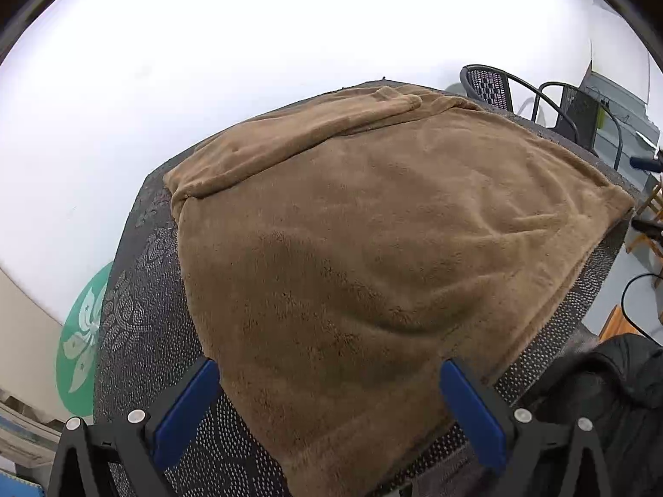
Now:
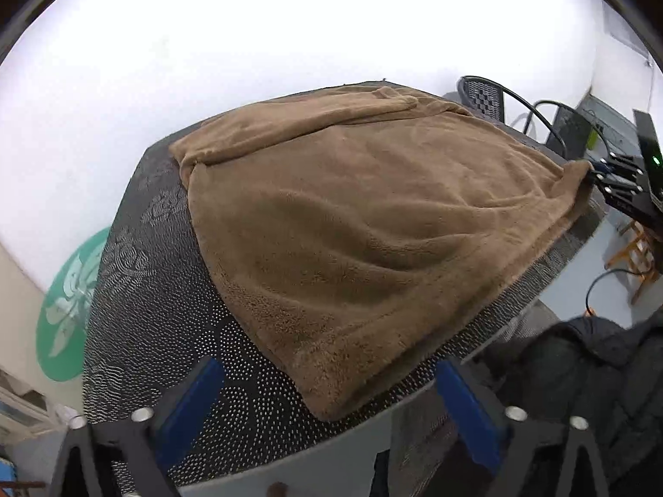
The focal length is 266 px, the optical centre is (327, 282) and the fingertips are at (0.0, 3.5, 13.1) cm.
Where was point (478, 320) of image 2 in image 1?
[503, 380]
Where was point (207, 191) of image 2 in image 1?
[196, 233]
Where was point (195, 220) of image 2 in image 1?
[184, 271]
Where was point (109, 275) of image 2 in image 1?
[109, 328]
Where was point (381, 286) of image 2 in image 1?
[385, 361]
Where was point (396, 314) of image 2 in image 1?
[403, 404]
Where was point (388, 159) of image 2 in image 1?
[394, 175]
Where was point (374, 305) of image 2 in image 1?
[378, 390]
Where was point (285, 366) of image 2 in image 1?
[278, 462]
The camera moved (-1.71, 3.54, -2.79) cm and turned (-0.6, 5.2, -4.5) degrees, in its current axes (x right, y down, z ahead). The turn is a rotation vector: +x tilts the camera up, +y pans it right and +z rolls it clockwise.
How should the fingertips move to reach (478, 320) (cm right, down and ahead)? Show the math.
Match in image 1: (503, 380)
Lens distortion: too large to triangulate
Estimated depth ≈ 14.6 cm
Right of the camera ≈ 9.4 cm
Down from the camera ≈ 2.3 cm
From the fingertips = (right, down, depth) - fingertips = (9.4, 2.3, 14.6) - (0.0, 3.5, 13.1) = (9.4, -1.2, 1.5) cm
Between the fingers? no
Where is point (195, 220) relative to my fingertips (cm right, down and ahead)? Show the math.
Match in image 1: (184, 271)
Lens distortion: significant, but it mostly cancels in the depth
With the camera's turn undone = (184, 271) rotated by (0.6, -5.2, 4.5) degrees = (153, 255)
Shift in x = 153 - 195 = -42 px
Pixels from centre = 153 - 327 = -174 px
Depth = (focal length × move right - pixels from centre × move ahead) / shift = (266 × (-1.71) - (-174) × (-2.79)) / (-42) = (-454.86 - 485.46) / (-42) = -940.32 / (-42) = 22.4 cm
Right of the camera ≈ -12.5 cm
Down from the camera ≈ -5.9 cm
From the fingertips = (right, down, depth) - fingertips = (-12.5, -5.9, 22.4) - (0.0, 3.5, 13.1) = (-12.5, -9.4, 9.3) cm
Between the fingers? no
